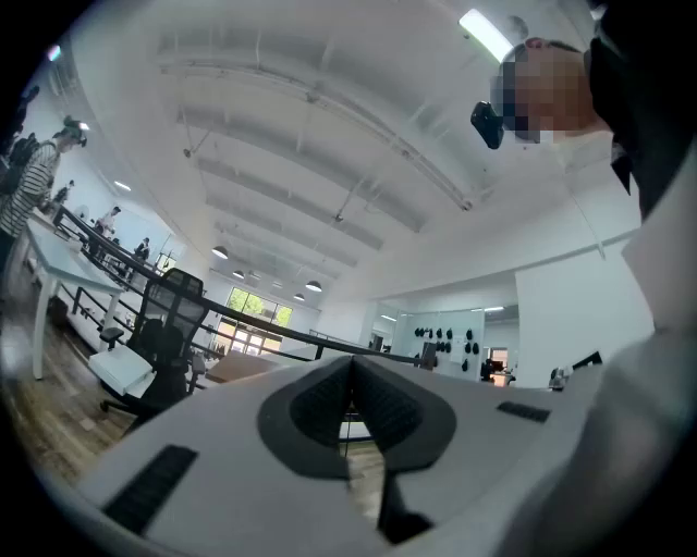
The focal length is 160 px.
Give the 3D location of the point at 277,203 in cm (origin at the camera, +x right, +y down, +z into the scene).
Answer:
(-191.3, -190.7, 393.1)

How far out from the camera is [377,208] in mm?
3006

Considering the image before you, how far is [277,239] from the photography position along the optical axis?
17.740ft

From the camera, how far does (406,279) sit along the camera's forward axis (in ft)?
10.370

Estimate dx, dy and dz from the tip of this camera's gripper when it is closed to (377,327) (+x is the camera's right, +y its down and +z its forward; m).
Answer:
(0.876, 1.607, 4.877)

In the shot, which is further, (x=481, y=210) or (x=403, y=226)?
(x=403, y=226)

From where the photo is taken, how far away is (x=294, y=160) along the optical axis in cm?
240.9

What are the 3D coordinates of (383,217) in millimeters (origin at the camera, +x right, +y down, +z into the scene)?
(777, -1324, 3523)

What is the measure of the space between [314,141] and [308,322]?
242.42 inches

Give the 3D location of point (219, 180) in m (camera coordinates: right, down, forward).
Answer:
(-3.432, -2.536, 3.277)

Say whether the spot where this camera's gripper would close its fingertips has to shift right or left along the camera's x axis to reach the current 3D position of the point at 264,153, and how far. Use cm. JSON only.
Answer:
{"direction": "left", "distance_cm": 168.9}

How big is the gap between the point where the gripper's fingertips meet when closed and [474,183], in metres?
2.914

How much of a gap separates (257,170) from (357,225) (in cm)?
276.9

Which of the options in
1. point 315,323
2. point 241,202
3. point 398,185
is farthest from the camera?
point 315,323

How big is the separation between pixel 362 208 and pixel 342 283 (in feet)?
11.202

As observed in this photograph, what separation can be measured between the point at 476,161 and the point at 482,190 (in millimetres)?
436

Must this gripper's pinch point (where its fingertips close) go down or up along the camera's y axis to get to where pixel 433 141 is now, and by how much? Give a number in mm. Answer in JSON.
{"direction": "up", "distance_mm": 1683}

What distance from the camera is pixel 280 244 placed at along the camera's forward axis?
18.501 ft

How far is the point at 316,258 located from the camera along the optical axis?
6.003 meters

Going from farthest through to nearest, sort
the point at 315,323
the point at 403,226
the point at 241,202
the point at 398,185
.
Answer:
the point at 315,323
the point at 241,202
the point at 403,226
the point at 398,185

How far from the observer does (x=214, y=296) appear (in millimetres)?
5587

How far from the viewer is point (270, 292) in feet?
21.197

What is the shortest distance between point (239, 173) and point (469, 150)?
4.606 meters

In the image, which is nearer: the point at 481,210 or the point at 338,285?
the point at 481,210

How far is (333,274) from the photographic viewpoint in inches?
272.22

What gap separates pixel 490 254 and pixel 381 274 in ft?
8.437

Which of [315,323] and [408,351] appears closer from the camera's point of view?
[408,351]
